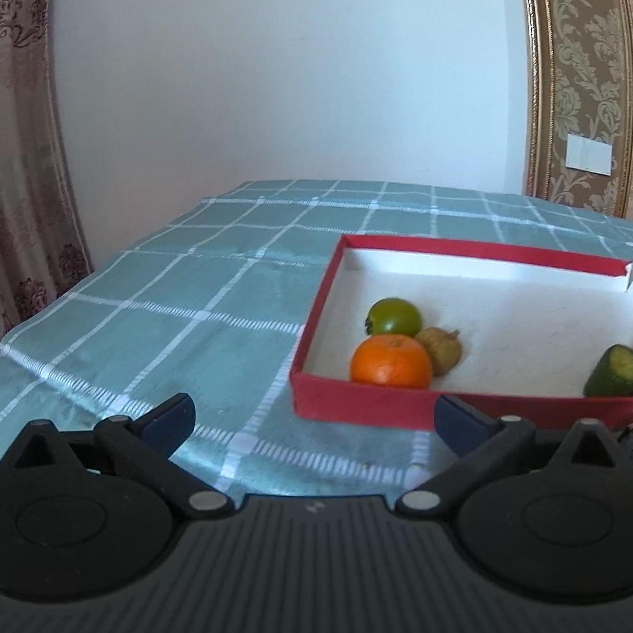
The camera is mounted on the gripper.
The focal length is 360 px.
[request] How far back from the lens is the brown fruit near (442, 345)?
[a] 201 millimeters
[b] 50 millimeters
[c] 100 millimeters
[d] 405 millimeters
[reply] [a]
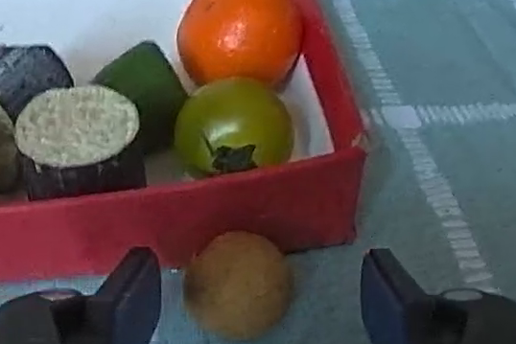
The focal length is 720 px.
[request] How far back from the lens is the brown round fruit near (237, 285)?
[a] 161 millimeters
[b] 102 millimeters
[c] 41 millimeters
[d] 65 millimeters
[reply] [a]
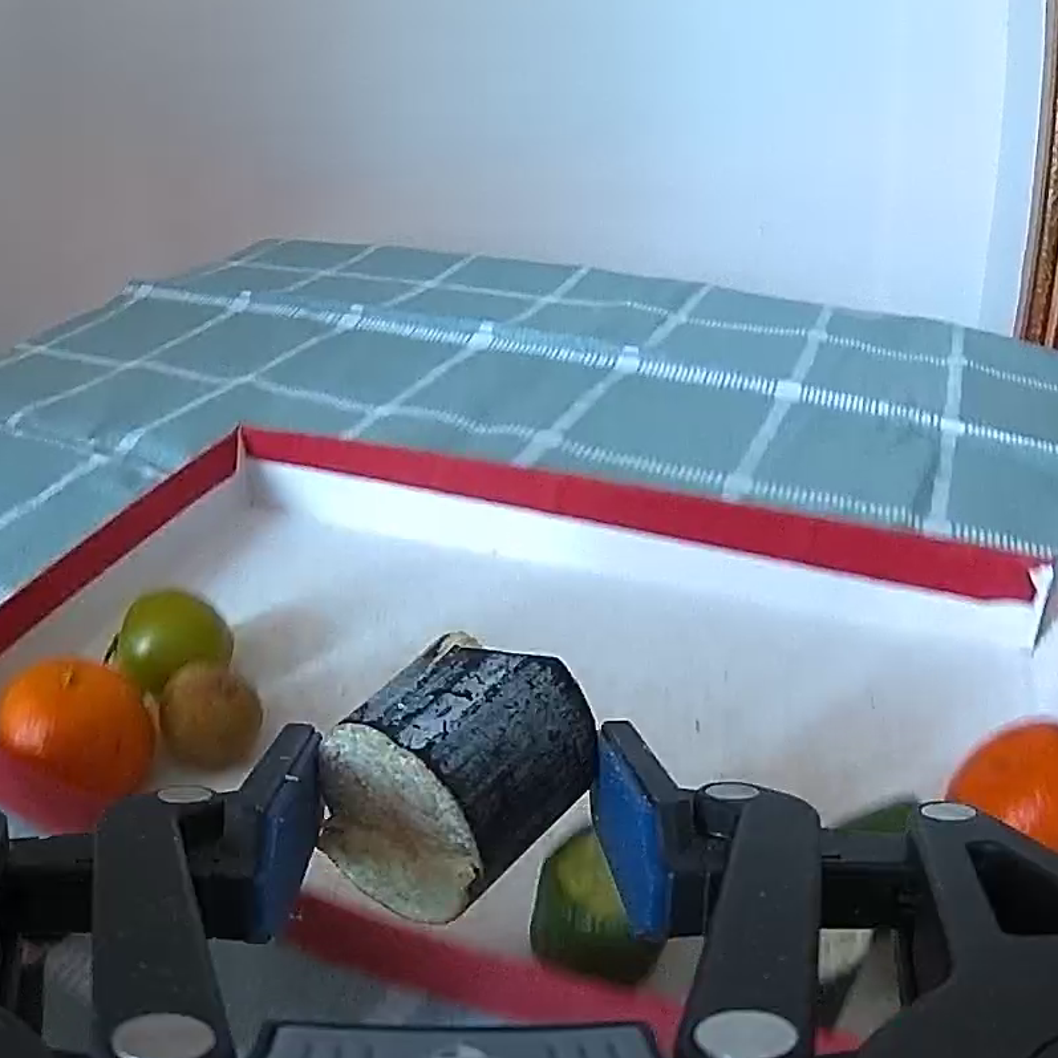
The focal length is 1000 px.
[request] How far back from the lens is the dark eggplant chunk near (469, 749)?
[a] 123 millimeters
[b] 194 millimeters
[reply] [a]
